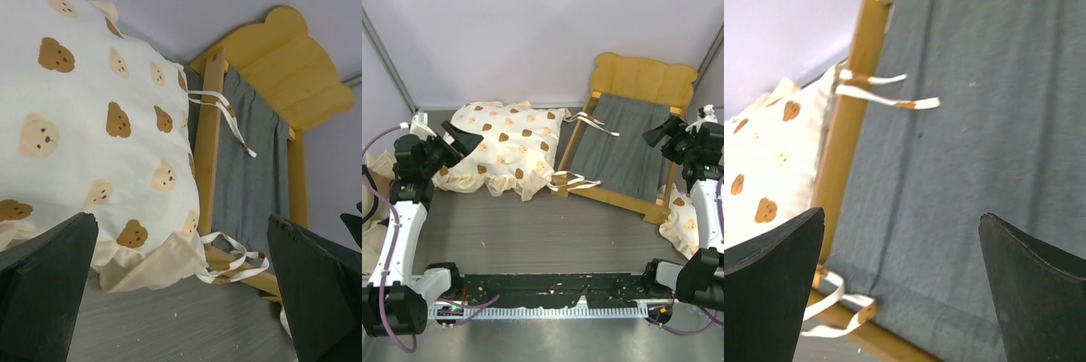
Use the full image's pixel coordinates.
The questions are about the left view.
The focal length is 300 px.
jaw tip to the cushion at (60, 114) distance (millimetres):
180
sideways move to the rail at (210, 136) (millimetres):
48 to the right
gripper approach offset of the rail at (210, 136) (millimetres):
340
